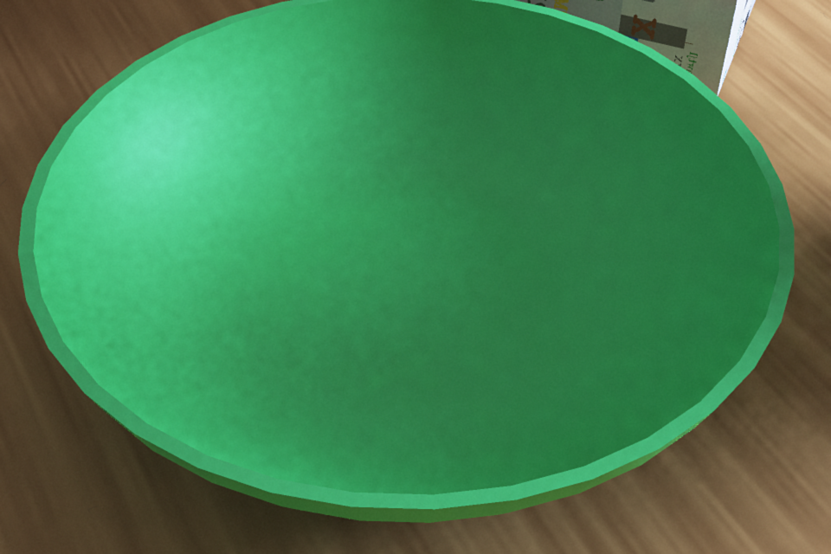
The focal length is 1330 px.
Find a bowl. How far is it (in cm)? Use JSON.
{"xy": [406, 254], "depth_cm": 31.6}
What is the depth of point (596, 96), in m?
0.33
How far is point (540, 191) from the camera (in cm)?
32.8
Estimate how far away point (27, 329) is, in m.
0.30
